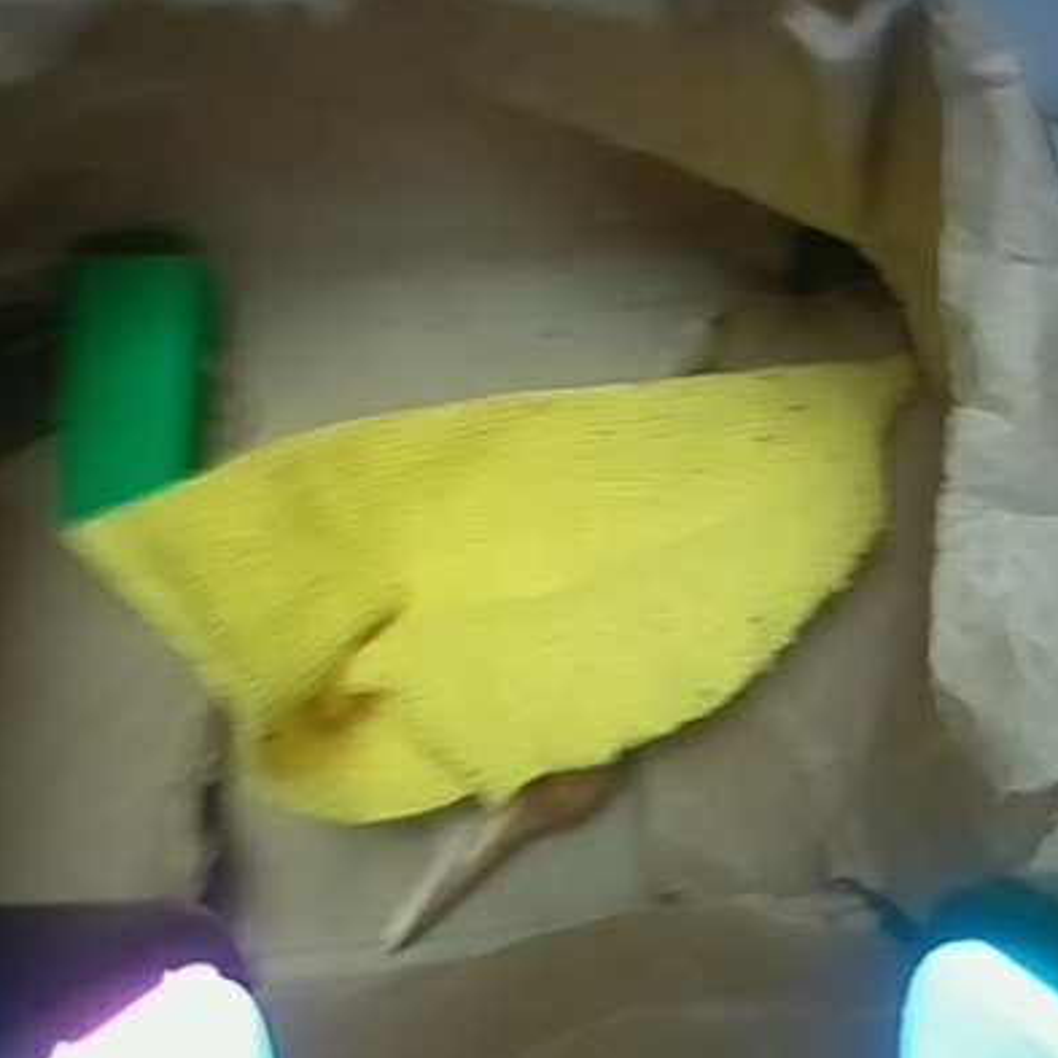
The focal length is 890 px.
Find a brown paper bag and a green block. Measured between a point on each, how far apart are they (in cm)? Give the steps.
Brown paper bag: at (1000, 531), depth ~ 12.0 cm
Green block: at (133, 372), depth ~ 19.7 cm
Offset across the image ~ 16.3 cm
Depth offset = 19.7 - 12.0 = 7.7 cm
Distance = sqrt(offset across the image**2 + depth offset**2) = sqrt(16.3**2 + 7.7**2) = 18.0 cm
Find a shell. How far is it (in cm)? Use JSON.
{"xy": [496, 846], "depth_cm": 21.0}
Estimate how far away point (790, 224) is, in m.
0.209
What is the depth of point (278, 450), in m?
0.186
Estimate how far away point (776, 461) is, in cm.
19.9
